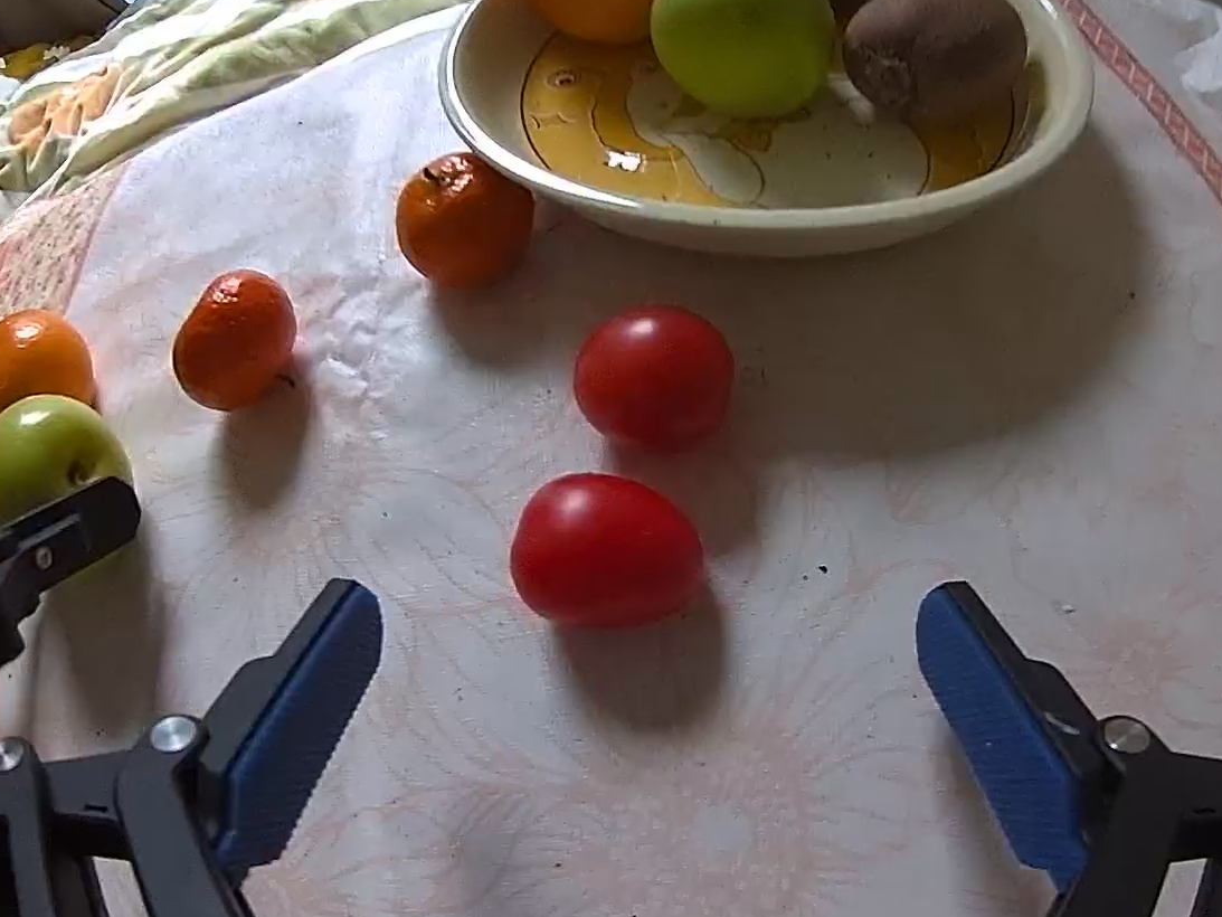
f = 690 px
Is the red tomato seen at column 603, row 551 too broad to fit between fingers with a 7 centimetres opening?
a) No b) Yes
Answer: a)
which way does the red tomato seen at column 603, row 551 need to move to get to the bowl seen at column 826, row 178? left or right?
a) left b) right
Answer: b)
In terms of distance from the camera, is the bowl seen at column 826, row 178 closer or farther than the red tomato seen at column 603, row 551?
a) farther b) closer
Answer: a)
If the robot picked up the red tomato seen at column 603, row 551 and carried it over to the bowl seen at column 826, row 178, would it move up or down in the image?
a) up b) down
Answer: a)
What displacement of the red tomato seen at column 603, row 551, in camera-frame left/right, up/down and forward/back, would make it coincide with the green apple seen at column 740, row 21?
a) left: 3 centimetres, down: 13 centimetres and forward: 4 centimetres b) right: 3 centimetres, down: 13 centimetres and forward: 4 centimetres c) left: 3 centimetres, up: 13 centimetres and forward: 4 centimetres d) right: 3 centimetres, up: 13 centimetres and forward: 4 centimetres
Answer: d)
